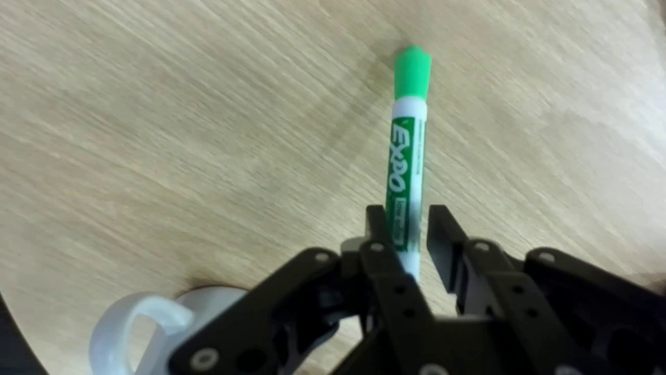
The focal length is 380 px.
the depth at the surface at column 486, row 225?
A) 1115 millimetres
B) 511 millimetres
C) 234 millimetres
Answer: C
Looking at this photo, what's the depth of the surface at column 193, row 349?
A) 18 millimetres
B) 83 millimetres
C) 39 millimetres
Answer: B
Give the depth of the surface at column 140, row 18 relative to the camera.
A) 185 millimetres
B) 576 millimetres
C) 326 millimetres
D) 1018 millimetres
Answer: A
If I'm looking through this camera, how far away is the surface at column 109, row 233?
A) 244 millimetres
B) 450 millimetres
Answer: A
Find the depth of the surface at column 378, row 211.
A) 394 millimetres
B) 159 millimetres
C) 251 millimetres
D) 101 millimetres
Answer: B
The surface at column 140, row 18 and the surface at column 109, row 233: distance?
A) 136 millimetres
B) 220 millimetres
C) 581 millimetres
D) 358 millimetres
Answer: A
